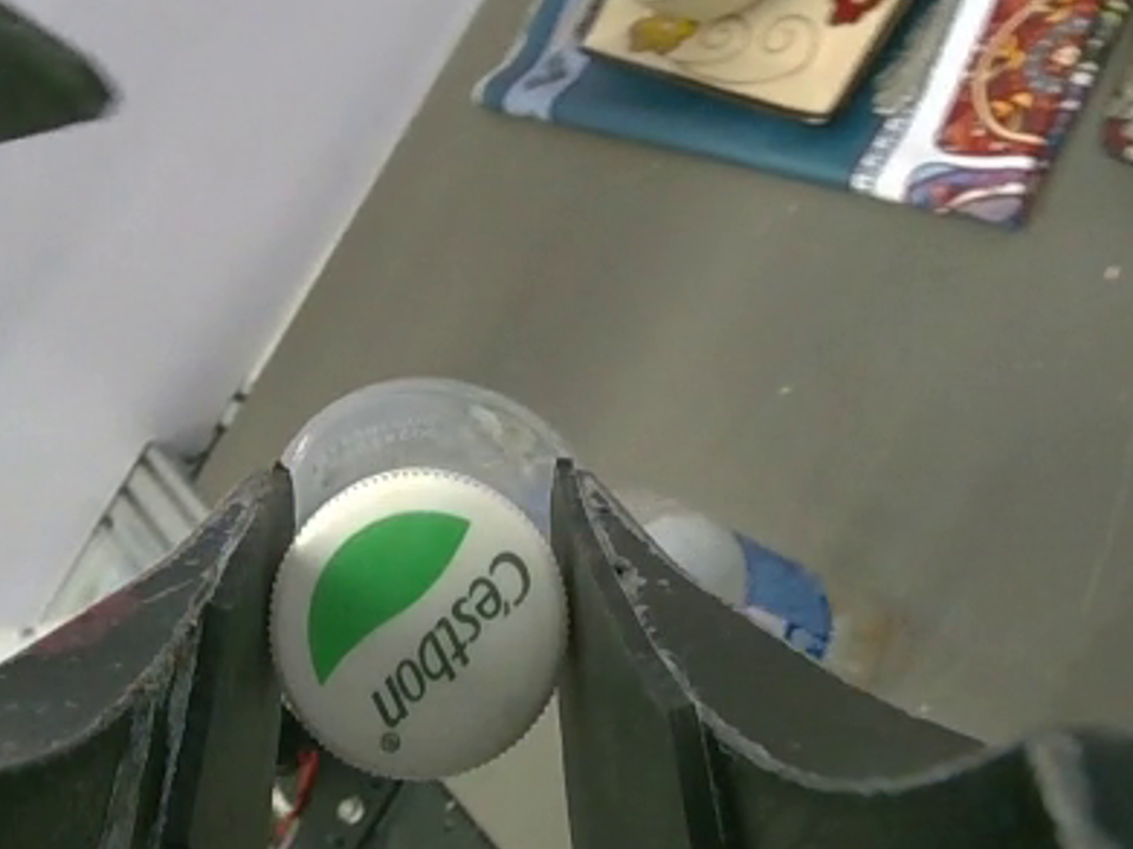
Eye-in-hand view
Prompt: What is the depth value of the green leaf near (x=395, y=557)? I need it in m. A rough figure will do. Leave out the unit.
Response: 0.12

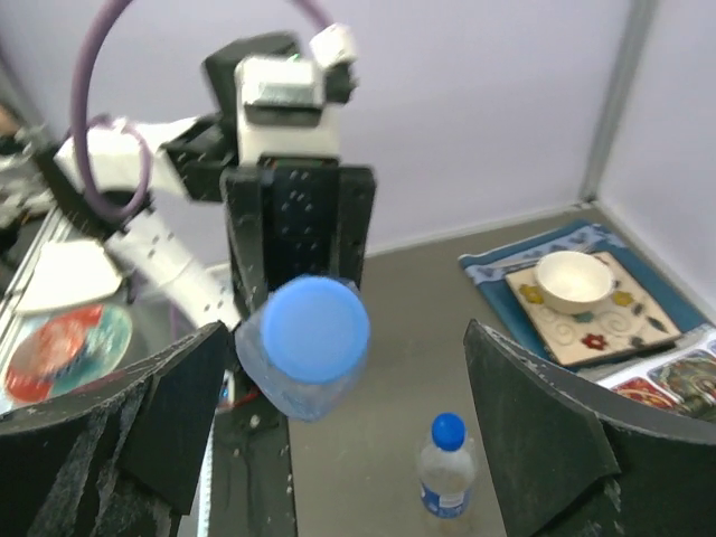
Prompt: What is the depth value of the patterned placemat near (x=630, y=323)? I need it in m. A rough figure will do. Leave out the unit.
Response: 0.71

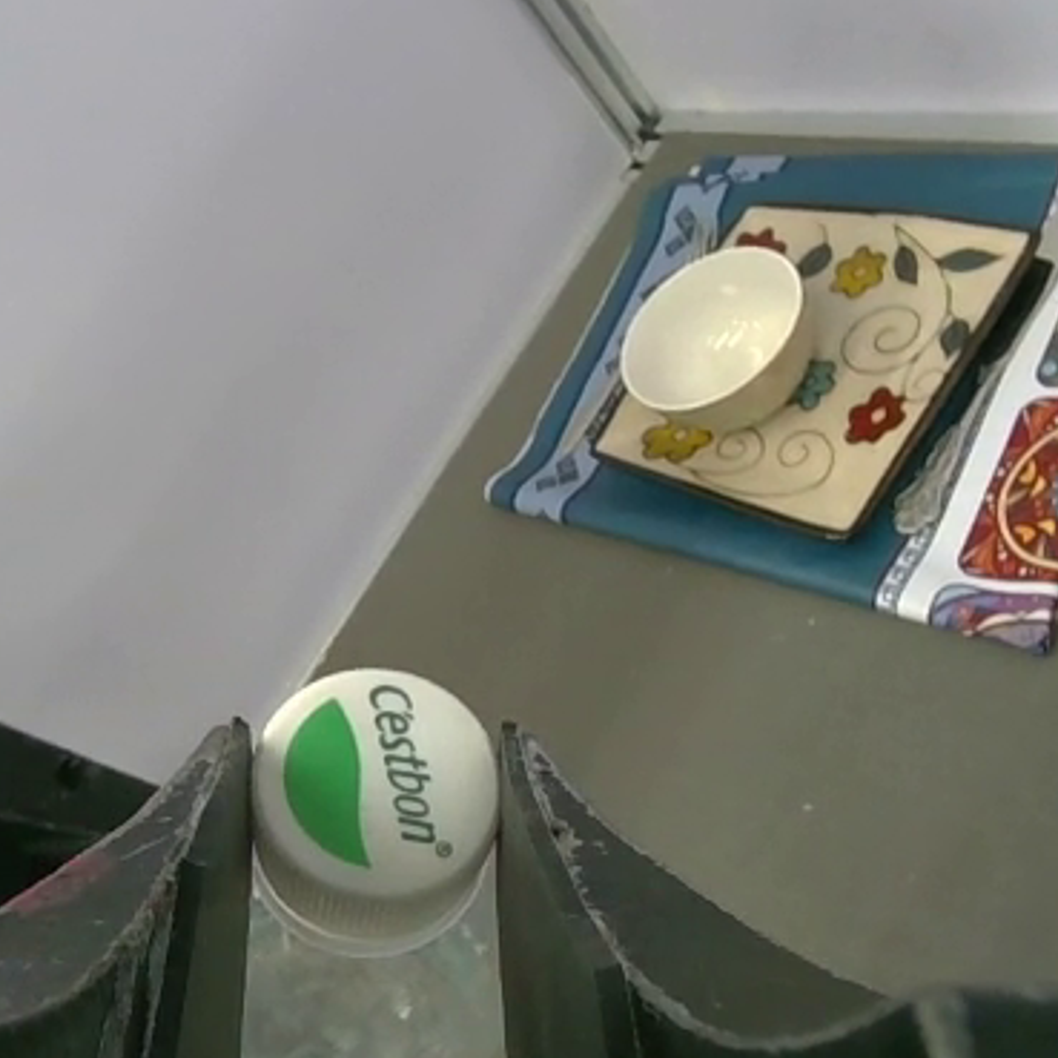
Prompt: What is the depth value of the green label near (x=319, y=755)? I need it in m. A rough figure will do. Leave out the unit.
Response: 0.14

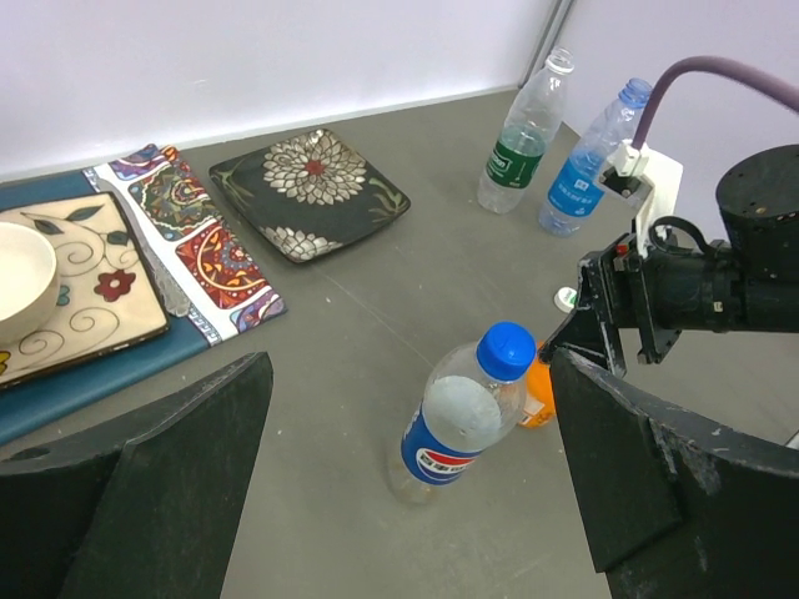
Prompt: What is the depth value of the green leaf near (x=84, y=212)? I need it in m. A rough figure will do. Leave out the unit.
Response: 0.53

